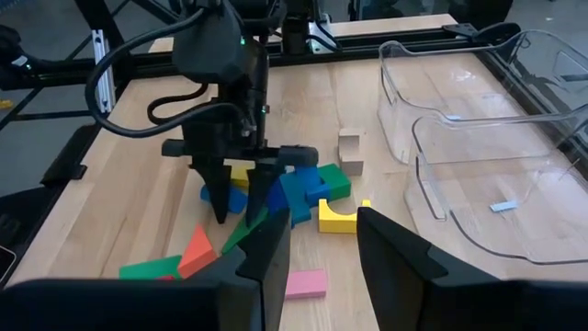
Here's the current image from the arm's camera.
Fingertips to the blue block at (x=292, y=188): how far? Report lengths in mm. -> 283
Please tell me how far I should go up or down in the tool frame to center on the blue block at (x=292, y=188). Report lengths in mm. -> down by 108
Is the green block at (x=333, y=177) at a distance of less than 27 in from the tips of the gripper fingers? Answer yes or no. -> yes
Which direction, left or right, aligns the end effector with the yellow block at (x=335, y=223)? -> right
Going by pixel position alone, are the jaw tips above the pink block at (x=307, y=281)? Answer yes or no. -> yes
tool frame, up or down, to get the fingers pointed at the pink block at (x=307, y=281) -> down
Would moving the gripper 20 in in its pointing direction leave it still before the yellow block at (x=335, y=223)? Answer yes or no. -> no
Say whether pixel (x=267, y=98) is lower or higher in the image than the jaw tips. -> higher
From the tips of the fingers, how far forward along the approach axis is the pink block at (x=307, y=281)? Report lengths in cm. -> 15
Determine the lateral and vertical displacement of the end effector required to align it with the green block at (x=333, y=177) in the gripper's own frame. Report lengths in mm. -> right by 37 / down by 95
